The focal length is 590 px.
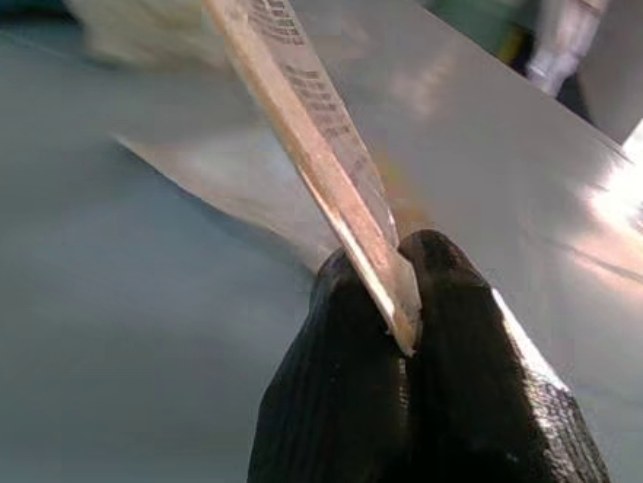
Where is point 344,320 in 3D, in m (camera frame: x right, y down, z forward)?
(0.003, 0.008, 0.064)

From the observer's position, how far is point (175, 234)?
19.4 cm

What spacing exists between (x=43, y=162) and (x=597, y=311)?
0.249 metres

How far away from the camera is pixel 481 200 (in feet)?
1.091

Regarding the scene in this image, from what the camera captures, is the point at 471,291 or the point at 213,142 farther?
the point at 213,142

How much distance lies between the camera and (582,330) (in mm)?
264

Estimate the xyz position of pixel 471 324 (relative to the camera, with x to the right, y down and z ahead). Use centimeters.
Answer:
(1.7, 0.9, 6.5)

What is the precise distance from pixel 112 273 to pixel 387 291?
0.121m

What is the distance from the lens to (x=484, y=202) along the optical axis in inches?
13.05

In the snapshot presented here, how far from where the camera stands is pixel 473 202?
1.067 ft

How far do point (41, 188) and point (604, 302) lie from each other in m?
0.258

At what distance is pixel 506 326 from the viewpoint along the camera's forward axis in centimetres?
6.6

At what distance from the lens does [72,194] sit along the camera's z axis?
0.622 ft

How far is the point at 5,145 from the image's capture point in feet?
0.645

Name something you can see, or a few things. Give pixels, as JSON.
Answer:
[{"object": "packet", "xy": [285, 105]}]

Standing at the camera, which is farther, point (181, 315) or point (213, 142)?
point (213, 142)

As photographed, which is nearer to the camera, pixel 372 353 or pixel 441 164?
pixel 372 353
